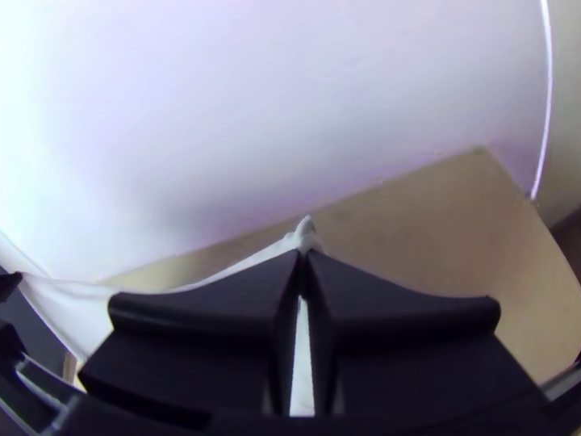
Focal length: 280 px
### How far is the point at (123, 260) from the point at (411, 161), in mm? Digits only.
833

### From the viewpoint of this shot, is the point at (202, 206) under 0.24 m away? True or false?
false

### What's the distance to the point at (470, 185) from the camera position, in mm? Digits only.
392

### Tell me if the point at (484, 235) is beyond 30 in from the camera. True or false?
false

